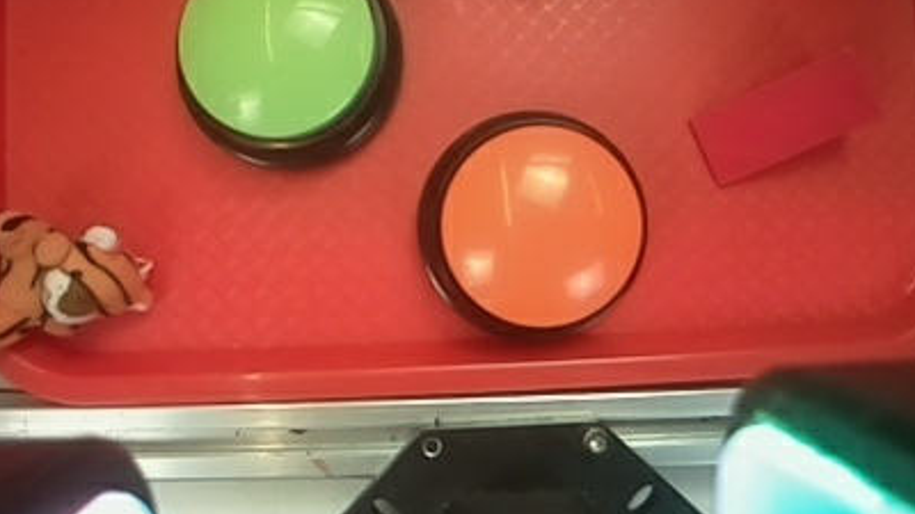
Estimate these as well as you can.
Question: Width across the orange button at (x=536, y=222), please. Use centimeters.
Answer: approx. 7.8 centimeters

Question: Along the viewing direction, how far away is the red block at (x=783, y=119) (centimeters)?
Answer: approx. 29.0 centimeters

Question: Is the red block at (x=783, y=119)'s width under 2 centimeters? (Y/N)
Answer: N

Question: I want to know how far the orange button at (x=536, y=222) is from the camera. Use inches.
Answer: approx. 10.1 inches

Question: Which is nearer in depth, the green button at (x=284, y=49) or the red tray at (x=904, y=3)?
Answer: the green button

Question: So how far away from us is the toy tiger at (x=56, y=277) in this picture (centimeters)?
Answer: approx. 26.4 centimeters

